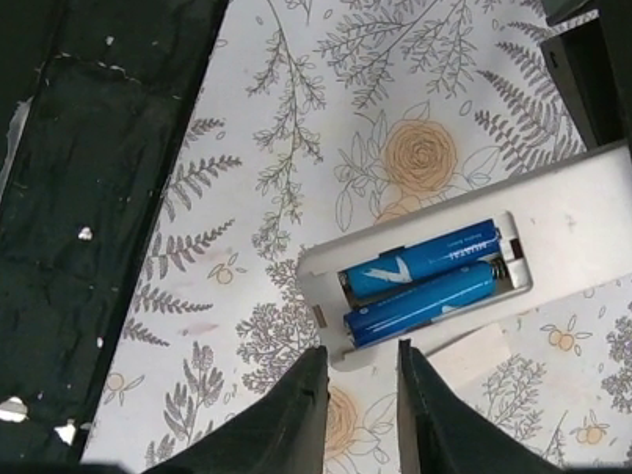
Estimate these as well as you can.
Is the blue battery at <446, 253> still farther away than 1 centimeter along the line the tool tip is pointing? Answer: Yes.
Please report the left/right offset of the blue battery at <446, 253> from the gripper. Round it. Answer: Right: 2 centimeters.
